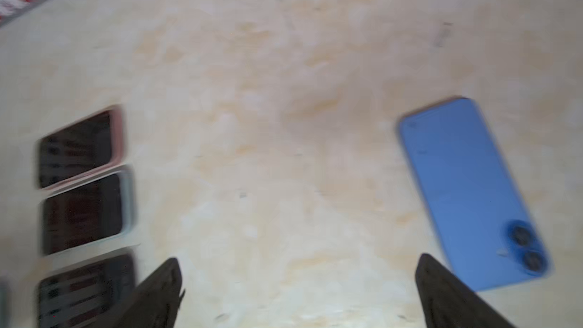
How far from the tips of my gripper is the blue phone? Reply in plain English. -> I estimate 0.186 m.
